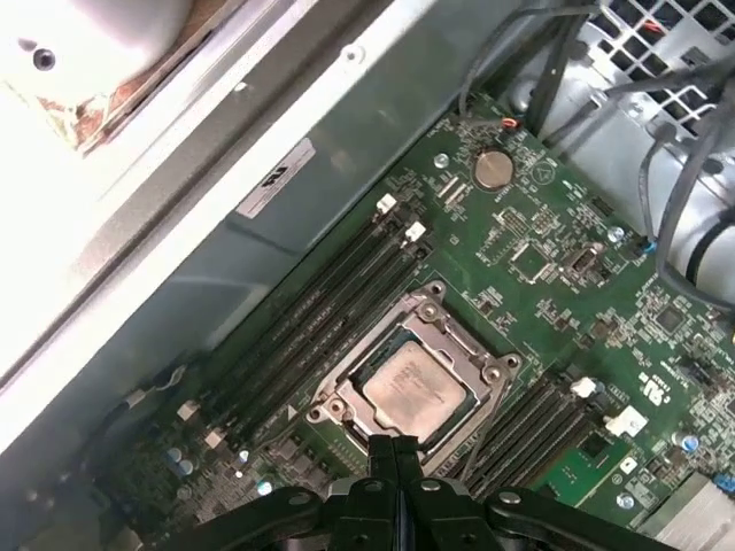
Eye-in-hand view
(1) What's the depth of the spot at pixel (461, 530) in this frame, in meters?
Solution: I'd estimate 0.091 meters.
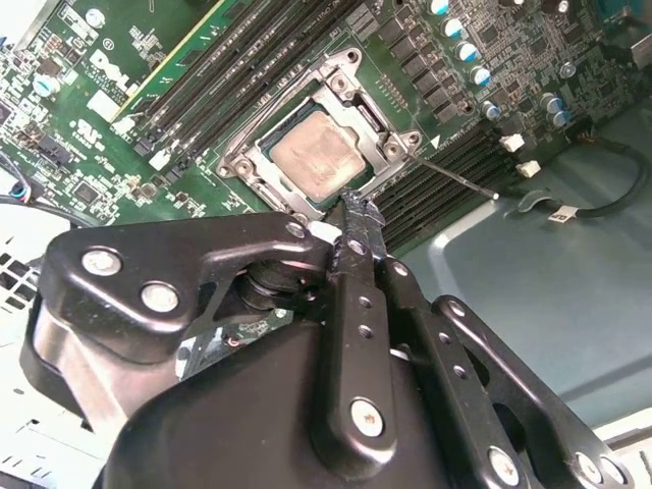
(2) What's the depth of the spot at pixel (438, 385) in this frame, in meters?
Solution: I'd estimate 0.078 meters.
